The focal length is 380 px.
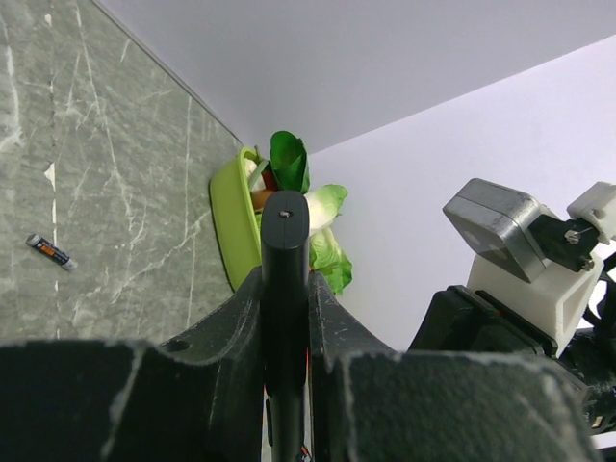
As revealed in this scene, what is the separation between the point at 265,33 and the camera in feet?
2.109

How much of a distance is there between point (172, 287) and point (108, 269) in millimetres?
96

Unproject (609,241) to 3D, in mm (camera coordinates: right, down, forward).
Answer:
(123, 3, 151)

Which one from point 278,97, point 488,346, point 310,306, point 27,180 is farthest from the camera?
point 278,97

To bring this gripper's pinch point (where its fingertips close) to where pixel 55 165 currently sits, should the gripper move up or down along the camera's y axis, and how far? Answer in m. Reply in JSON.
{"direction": "up", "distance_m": 0.082}

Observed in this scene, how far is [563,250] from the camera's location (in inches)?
6.06

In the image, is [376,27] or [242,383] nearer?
[242,383]

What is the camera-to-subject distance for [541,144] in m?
0.818

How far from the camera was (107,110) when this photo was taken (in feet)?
1.471

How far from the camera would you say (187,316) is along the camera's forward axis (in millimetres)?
461

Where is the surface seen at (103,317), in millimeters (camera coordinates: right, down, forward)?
(-187, 77, 344)

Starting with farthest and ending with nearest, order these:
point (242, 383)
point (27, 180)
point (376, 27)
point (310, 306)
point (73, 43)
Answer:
1. point (376, 27)
2. point (73, 43)
3. point (27, 180)
4. point (310, 306)
5. point (242, 383)

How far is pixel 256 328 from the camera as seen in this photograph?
92 mm

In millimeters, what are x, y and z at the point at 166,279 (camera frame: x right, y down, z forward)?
(-167, 55, 447)

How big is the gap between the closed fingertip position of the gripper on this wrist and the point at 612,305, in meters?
0.174

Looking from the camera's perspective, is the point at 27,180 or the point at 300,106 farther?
the point at 300,106

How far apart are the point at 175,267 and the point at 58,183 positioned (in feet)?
0.553

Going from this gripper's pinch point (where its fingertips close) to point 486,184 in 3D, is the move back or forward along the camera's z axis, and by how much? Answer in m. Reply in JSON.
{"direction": "forward", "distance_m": 0.031}

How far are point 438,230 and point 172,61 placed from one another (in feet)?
2.084

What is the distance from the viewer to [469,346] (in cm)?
19.0

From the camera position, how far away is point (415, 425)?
0.100 feet

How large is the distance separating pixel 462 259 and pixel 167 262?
2.025ft

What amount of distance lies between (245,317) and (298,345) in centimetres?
2.5

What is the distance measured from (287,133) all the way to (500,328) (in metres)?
0.585

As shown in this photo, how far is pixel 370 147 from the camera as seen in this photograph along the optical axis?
0.953 meters

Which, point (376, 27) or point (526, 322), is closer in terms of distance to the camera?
point (526, 322)

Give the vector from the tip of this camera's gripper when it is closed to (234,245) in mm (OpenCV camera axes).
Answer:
(-105, 1, 427)
